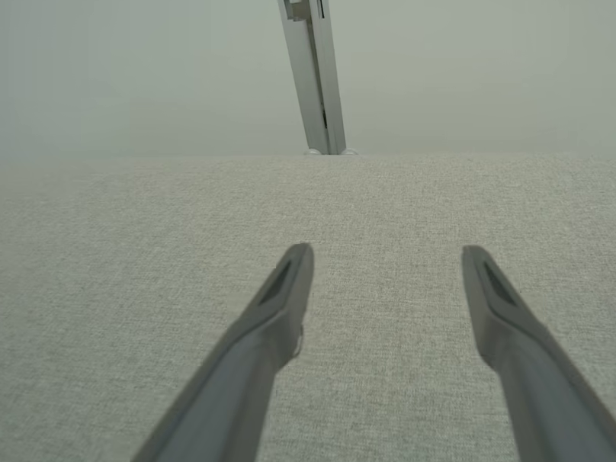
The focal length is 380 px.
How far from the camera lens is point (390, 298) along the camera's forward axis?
0.729ft

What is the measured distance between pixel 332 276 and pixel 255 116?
1.791ft

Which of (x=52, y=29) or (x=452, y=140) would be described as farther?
(x=52, y=29)

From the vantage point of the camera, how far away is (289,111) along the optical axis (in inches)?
27.55

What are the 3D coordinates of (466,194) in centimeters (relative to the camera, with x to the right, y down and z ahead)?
(13.3, -3.1, 30.0)

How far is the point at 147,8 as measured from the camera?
66.0 cm

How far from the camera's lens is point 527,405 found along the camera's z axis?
6.2 centimetres

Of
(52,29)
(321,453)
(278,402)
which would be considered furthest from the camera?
(52,29)

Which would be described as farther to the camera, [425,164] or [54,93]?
[54,93]

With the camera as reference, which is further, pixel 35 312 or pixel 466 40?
pixel 466 40

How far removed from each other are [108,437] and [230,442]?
16.7 cm

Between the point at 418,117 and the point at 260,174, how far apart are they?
37.2 cm

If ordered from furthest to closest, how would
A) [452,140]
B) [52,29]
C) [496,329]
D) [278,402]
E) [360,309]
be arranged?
1. [52,29]
2. [452,140]
3. [360,309]
4. [278,402]
5. [496,329]

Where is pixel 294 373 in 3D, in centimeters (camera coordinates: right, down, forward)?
(-0.6, 7.3, 19.8)

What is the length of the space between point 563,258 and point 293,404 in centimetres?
18.8

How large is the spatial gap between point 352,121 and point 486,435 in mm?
601

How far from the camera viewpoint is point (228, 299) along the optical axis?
248 millimetres

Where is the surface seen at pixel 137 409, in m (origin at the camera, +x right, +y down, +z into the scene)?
(-0.083, 0.088, 0.202)

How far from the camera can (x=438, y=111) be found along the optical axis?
0.621 meters

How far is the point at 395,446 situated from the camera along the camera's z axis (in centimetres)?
16.1

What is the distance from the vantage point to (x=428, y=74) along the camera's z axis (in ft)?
1.942

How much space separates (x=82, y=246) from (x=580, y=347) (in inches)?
13.95

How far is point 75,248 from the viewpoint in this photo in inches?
12.96
